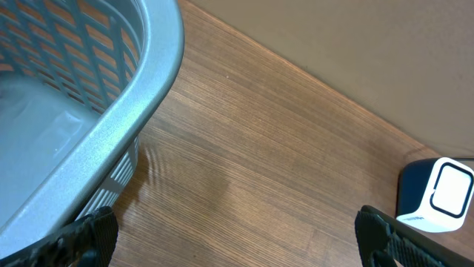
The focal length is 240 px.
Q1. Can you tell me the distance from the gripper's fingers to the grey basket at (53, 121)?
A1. 33.9 cm.

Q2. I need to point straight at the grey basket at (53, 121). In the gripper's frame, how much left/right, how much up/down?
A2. Left 24.8 cm, down 5.3 cm.

